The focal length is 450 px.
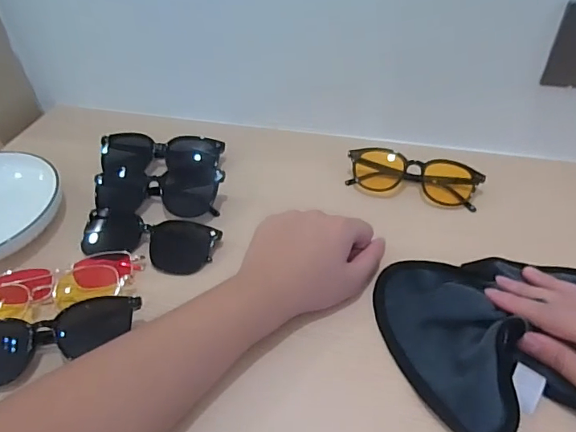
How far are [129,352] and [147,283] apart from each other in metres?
0.119

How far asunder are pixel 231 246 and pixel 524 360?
0.269m

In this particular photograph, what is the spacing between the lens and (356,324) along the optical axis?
0.375 meters

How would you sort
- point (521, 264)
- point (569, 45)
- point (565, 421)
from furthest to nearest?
point (569, 45) > point (521, 264) > point (565, 421)

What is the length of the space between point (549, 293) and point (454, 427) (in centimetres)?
13.6

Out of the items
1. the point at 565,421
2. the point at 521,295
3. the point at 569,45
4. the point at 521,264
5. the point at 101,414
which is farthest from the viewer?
the point at 569,45

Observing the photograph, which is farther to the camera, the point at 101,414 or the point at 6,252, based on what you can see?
the point at 6,252

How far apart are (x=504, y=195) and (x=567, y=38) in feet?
0.723

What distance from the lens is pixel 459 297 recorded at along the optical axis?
37.2cm

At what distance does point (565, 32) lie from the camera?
17.32 inches

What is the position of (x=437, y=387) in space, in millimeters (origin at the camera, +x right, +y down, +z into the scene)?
(108, 124, 327)

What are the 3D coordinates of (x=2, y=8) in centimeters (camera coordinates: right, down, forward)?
(-36.7, -26.6, 57.9)

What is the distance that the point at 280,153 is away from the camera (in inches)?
22.87

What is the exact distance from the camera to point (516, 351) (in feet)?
1.128

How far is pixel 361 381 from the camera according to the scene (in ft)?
1.123

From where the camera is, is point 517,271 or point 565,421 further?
point 517,271

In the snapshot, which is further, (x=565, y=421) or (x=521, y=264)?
(x=521, y=264)

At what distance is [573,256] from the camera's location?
1.872 ft

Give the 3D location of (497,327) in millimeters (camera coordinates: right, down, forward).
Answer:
(157, 83, 339)

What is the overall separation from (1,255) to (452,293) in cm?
40.6

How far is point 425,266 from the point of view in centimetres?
40.2

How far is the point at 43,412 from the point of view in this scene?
0.843 feet

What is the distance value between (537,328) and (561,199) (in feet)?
0.991
